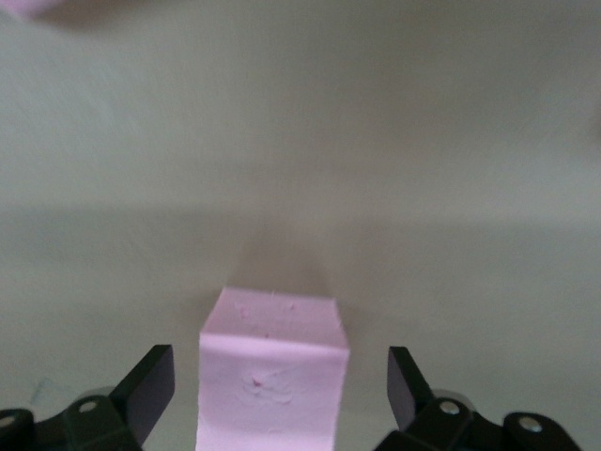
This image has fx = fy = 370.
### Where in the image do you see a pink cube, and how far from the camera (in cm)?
273,377, 14.5 cm

